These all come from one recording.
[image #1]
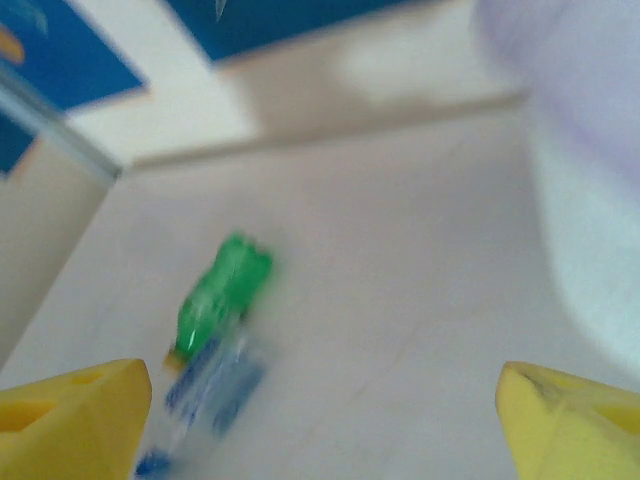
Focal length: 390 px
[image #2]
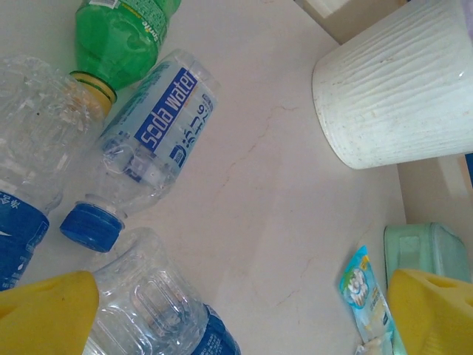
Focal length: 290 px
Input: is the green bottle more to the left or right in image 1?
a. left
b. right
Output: a
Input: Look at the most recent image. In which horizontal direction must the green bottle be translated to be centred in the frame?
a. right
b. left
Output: a
